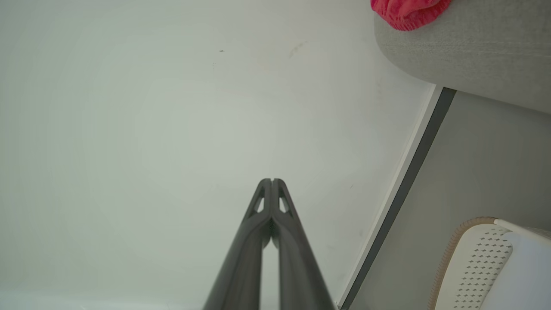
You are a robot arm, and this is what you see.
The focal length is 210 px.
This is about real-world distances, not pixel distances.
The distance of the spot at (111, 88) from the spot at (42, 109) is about 20.3 cm.
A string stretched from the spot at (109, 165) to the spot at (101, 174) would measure 4.1 cm.
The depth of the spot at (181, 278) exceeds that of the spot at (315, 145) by 24.5 cm.
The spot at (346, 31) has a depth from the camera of 44.8 cm.
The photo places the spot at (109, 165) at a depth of 58.3 cm.
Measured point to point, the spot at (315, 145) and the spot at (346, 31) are 26.9 cm apart.
